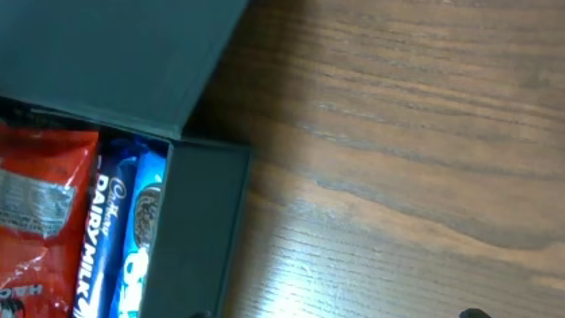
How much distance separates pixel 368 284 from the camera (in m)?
0.241

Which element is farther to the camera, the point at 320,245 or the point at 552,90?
the point at 320,245

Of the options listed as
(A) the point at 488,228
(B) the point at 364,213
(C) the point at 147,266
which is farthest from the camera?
(B) the point at 364,213

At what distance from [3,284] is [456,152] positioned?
25.9 centimetres

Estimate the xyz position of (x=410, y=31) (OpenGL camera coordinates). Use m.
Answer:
(0.070, 0.070, -0.237)

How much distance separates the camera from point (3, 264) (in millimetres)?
256

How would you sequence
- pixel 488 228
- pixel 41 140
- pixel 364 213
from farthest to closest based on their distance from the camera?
1. pixel 41 140
2. pixel 364 213
3. pixel 488 228

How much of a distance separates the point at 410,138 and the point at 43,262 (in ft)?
0.708

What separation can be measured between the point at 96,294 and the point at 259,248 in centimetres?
9.5

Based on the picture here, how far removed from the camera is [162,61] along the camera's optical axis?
20.9 cm

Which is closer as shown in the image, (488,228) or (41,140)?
(488,228)

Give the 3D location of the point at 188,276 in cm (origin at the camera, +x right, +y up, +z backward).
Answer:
(-4.8, -6.1, -22.8)

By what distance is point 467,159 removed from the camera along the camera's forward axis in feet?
0.739

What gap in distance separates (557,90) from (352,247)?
0.136m

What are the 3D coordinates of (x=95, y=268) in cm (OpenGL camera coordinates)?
(-10.5, -6.3, -25.7)

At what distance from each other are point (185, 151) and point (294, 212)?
8.2 cm

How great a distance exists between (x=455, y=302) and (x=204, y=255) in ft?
0.454

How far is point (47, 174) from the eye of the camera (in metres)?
0.259

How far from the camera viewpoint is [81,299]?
0.262 metres

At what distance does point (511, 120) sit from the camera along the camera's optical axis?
0.716 ft

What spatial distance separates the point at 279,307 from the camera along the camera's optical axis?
259 mm

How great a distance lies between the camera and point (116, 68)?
8.41 inches

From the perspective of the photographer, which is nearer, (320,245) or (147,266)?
(147,266)
